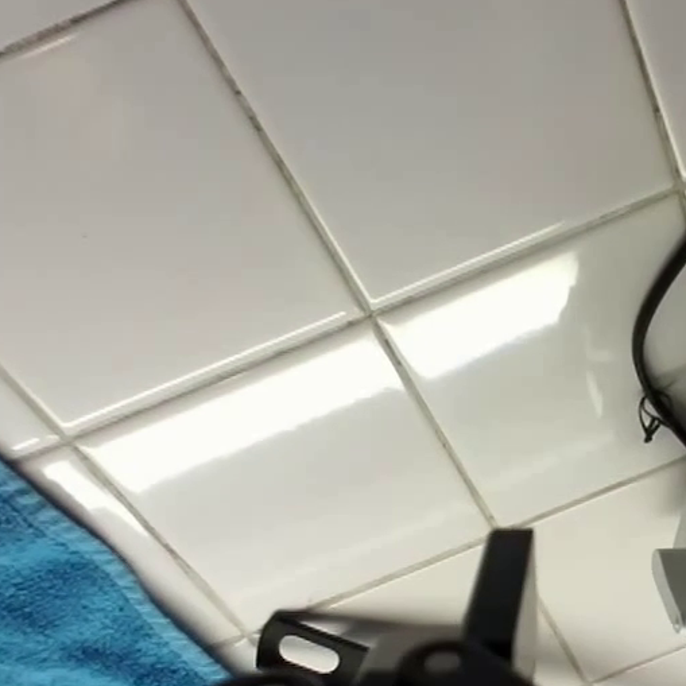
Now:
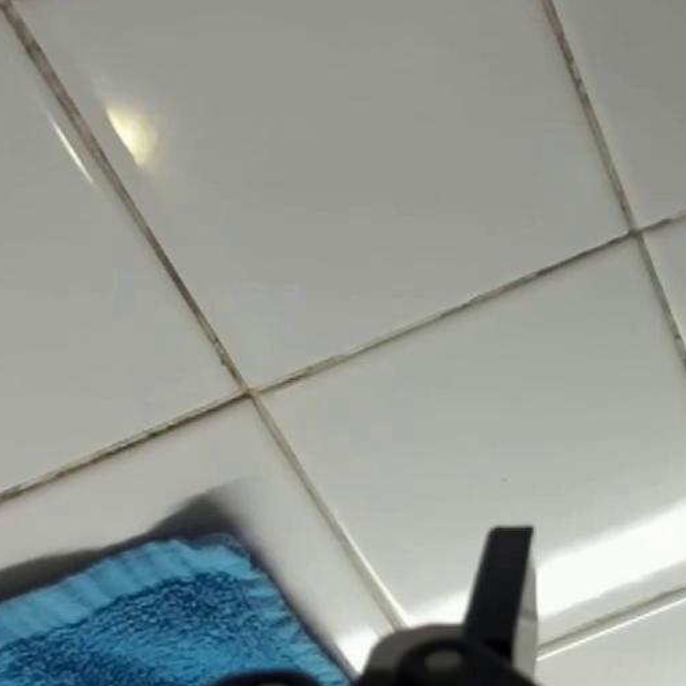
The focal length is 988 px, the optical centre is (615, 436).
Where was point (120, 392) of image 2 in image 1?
out of view
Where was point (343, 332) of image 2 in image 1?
out of view
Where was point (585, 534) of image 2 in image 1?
[185, 292]
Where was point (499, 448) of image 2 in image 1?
[73, 204]
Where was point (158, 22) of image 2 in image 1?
out of view
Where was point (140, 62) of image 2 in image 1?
out of view
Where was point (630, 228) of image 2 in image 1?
out of view
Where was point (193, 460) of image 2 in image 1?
out of view
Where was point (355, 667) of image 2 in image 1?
out of view
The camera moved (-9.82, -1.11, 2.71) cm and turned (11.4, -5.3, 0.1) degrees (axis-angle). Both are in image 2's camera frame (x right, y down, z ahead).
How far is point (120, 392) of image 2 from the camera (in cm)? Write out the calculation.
In image 1: out of view, so can't triangulate
Depth ≈ 26.3 cm
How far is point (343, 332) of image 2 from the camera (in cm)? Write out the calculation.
In image 1: out of view, so can't triangulate
Depth ≈ 26.4 cm
